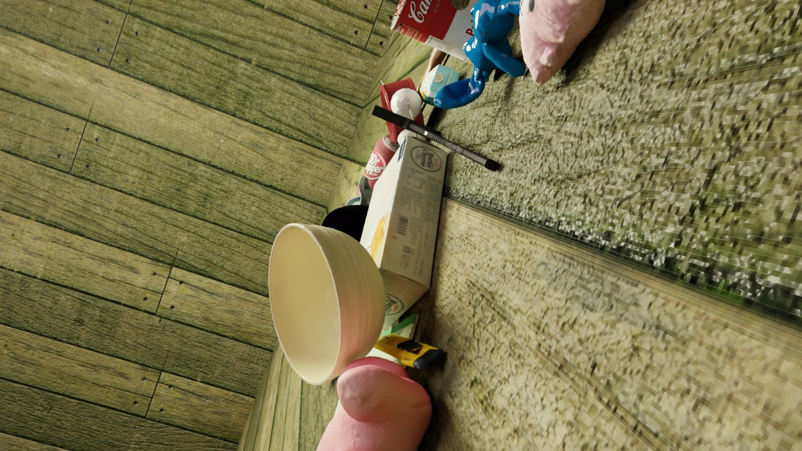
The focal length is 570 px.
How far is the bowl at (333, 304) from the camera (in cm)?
54.9
